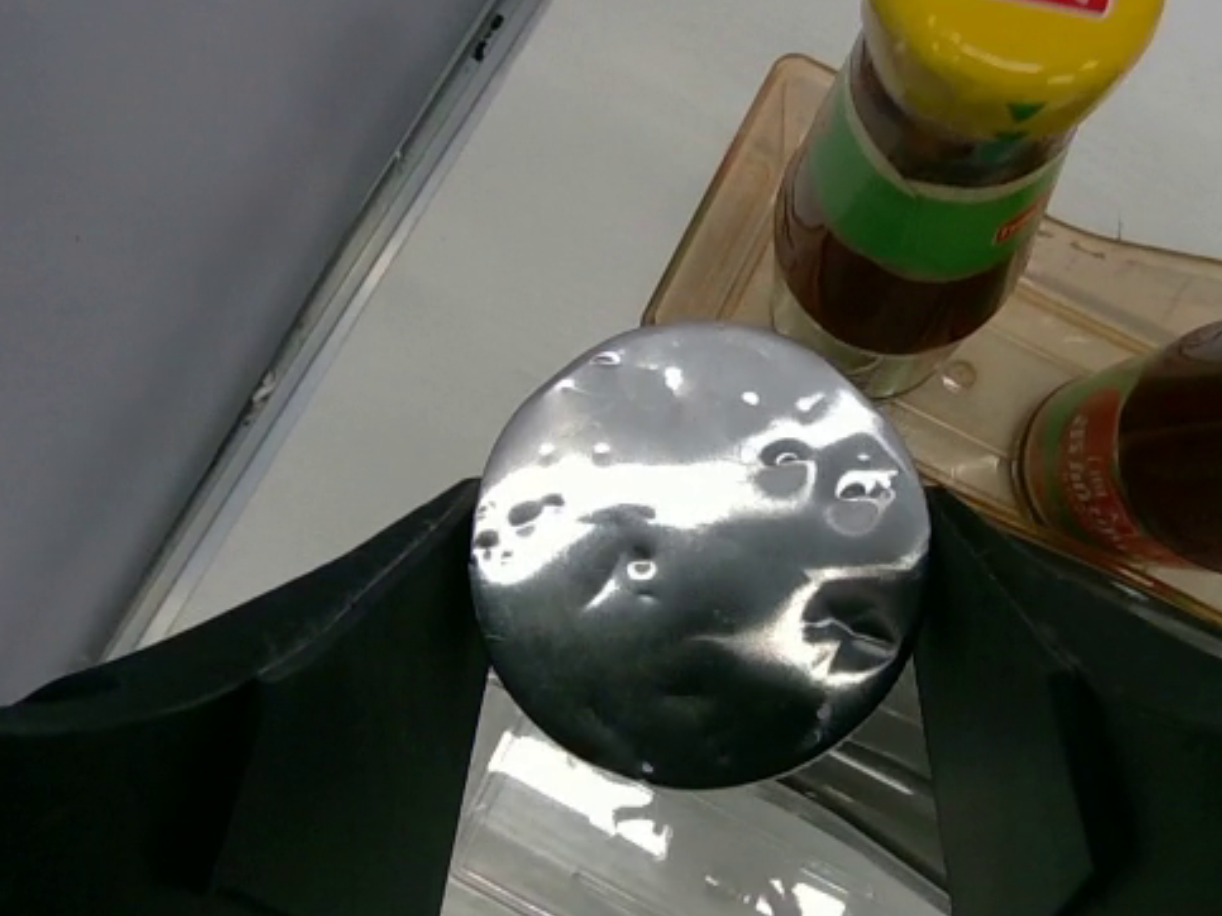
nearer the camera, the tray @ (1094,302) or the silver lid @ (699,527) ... silver lid
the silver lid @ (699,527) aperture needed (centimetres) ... 5.7
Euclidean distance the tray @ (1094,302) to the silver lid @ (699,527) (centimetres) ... 19.7
